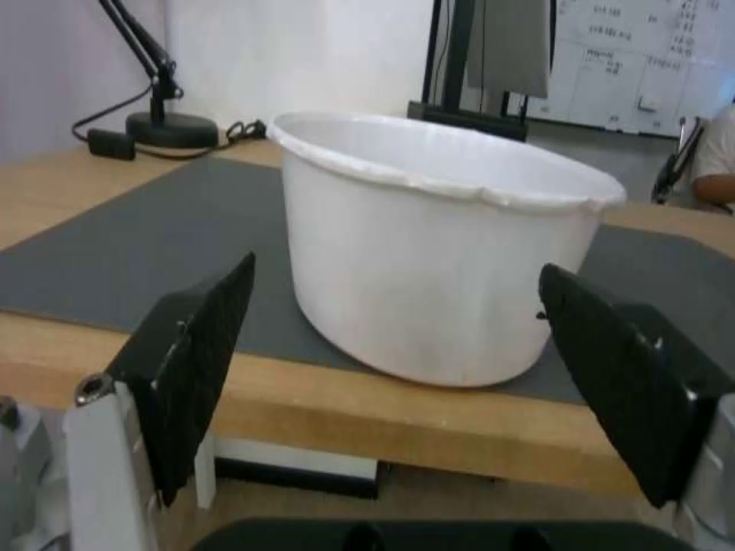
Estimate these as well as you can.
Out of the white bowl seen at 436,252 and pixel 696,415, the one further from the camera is the white bowl seen at 436,252.
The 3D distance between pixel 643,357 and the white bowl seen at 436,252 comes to 10.4 cm.
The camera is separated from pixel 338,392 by 22.3 cm.
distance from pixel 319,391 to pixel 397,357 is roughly 4.9 cm
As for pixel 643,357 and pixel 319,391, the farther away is pixel 319,391.
